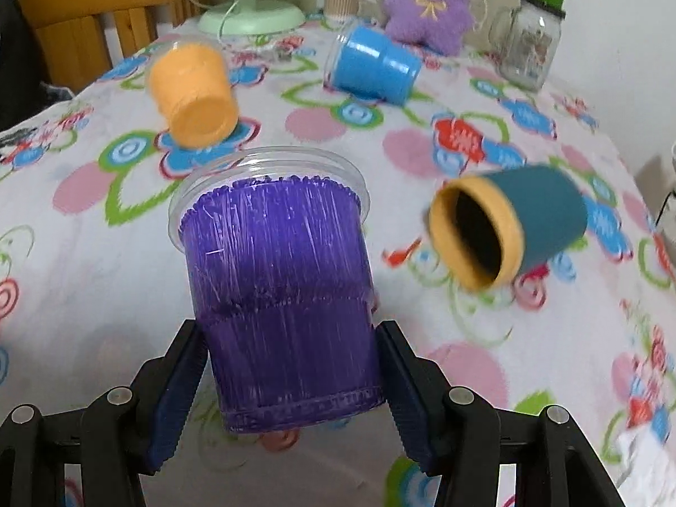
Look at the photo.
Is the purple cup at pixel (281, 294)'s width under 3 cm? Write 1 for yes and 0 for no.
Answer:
0
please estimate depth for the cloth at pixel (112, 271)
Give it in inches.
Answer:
7.5 in
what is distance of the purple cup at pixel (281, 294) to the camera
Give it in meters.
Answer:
0.091 m
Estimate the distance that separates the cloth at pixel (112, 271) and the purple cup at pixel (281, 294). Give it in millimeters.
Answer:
144 mm
